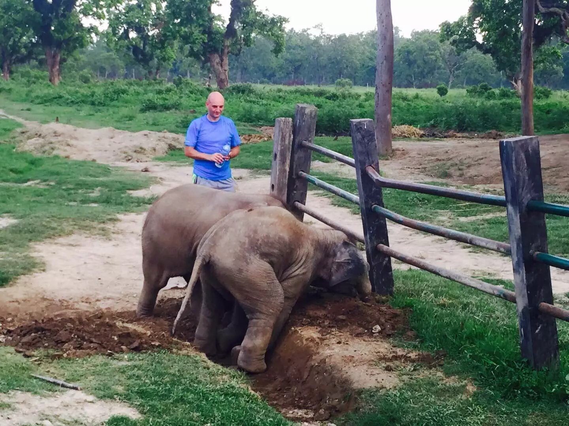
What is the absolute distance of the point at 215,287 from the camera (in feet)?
16.3

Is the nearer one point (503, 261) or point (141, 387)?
point (141, 387)

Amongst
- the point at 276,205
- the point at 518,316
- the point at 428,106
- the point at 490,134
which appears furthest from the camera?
the point at 428,106

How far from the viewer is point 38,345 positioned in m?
4.68

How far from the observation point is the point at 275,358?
5000 millimetres

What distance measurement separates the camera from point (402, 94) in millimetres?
34719

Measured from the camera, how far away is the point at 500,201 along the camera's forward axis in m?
4.14

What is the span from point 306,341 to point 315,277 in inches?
28.4

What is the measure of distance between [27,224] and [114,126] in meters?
13.8

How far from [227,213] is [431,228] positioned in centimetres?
152

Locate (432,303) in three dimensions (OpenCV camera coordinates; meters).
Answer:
(1.14, 0.69, 5.43)

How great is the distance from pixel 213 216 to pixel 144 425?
2213mm

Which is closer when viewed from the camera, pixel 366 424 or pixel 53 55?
pixel 366 424

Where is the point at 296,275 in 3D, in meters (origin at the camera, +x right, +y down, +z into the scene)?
(0.09, 0.45, 5.14)

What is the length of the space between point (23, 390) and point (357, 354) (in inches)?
78.3

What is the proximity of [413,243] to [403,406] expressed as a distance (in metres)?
5.00

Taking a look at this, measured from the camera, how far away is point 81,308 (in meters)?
5.93

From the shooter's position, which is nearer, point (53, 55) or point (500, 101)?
point (500, 101)

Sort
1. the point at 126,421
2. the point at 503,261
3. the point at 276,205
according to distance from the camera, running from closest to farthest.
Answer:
the point at 126,421 < the point at 276,205 < the point at 503,261

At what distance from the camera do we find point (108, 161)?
55.6 feet

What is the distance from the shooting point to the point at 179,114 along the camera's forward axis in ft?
84.0

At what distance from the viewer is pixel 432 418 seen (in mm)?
3619

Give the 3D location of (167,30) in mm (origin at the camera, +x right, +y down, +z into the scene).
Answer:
(-6789, -10625, 41219)
